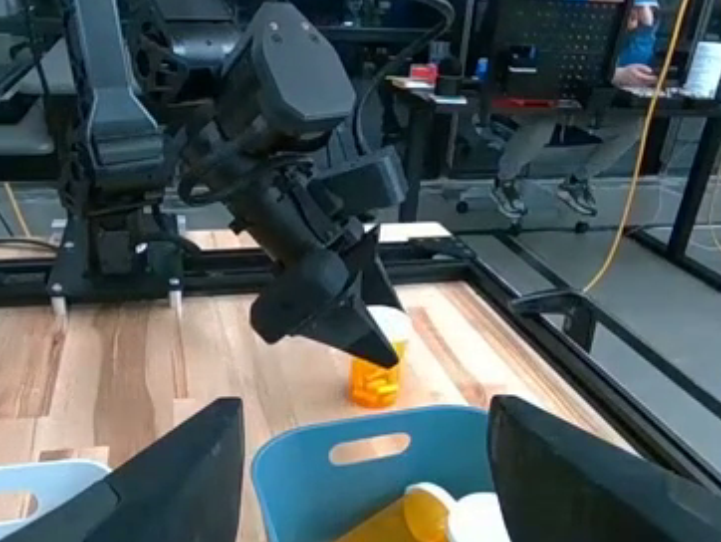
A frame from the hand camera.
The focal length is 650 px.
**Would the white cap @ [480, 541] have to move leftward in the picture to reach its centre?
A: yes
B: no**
A

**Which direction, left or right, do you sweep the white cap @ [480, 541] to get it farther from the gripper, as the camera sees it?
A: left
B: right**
B

